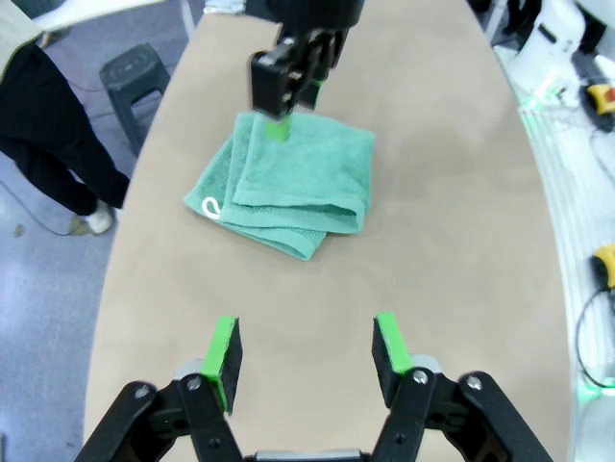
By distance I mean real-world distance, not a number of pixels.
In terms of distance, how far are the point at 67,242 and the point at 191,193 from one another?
137.7 cm

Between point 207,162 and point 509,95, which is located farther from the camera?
point 509,95

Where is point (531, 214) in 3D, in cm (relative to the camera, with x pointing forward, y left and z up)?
(41.4, -31.4, 3.3)

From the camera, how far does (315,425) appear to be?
0.32 metres

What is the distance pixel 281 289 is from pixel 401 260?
14.1 centimetres

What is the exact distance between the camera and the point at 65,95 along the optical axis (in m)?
0.75

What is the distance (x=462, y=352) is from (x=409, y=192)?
0.676ft

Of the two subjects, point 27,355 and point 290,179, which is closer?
point 290,179

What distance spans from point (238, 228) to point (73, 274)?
1.34 meters

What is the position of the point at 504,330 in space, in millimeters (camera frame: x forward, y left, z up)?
(354, -234, -109)

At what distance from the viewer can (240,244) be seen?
0.40m

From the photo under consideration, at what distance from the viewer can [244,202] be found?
0.39 m

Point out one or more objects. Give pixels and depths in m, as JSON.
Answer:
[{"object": "folded mint green towel", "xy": [289, 184], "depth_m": 0.404}]

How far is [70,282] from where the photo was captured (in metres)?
1.30

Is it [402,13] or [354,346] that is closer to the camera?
[354,346]

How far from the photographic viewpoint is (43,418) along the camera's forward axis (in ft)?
3.44

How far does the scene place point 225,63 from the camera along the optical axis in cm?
53.3

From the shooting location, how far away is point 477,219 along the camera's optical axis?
411 mm
